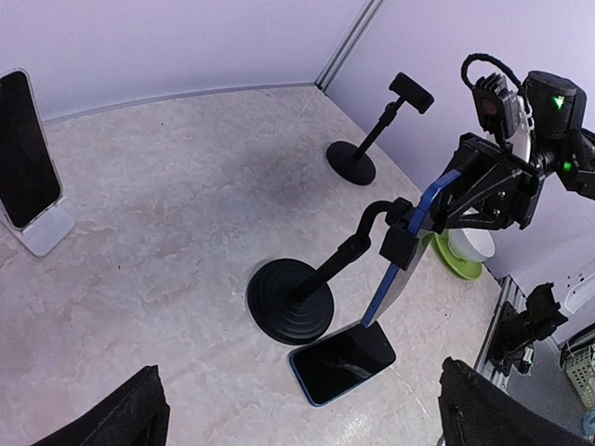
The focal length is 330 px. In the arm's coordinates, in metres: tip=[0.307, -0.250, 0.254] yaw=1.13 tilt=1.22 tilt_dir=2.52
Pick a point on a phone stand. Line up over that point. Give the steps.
Phone stand: at (54, 223)
Going straight down, the gripper lands at: (189, 430)
Gap right in the image ≈ -0.197 m
Gap up in the image ≈ 0.179 m
Image right, in the arm's axes = (cos(yaw), sin(yaw)) = (cos(1.13), sin(1.13)) = (0.427, 0.904)
Image up, in the arm's axes = (-sin(yaw), cos(yaw)) = (-0.904, 0.427)
Move = gap right × image right + gap up × image up = -0.197 × (0.427, 0.904) + 0.179 × (-0.904, 0.427) = (-0.246, -0.102) m
Target = tip + move = (0.307, -0.250) + (-0.246, -0.102) = (0.061, -0.352) m
Distance to move = √((-0.246)² + (-0.102)²) = 0.266 m
Lined up already (within 0.02 m)? 0.266 ≥ 0.02, so no
